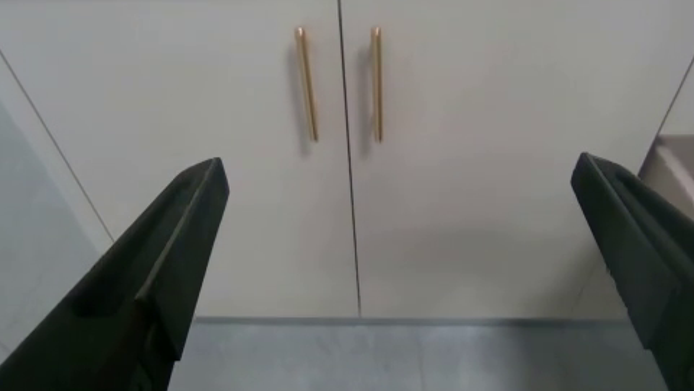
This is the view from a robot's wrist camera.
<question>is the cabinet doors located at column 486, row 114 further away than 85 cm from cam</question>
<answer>no</answer>
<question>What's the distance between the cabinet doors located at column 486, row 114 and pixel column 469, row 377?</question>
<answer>59.2 cm</answer>
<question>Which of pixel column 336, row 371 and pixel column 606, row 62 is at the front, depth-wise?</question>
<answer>pixel column 606, row 62</answer>
